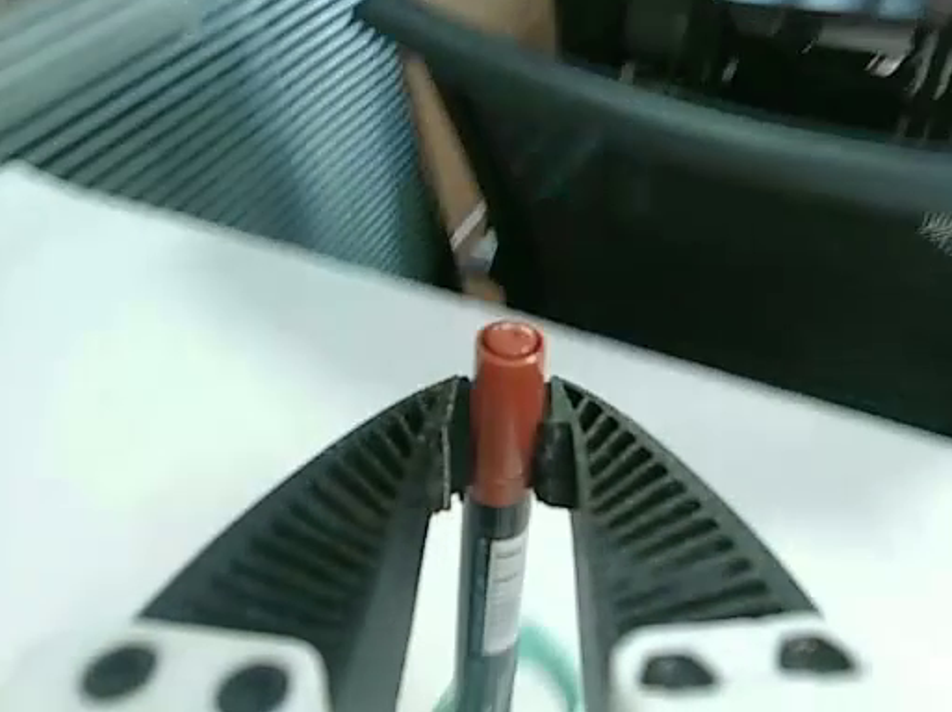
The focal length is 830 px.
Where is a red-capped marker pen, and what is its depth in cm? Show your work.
Pixel: (507, 401)
Edges: (465, 517), (528, 521)
Span in the image = √((528 − 465)² + (521 − 517)²) = 63 px
Physical span ≈ 1.0 cm
Distance = focal length × physical span / span in the image = 830 × 1.0 / 63 = 13.2 cm
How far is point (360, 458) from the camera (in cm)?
10.7
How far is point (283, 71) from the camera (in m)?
1.038
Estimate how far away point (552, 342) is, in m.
0.480
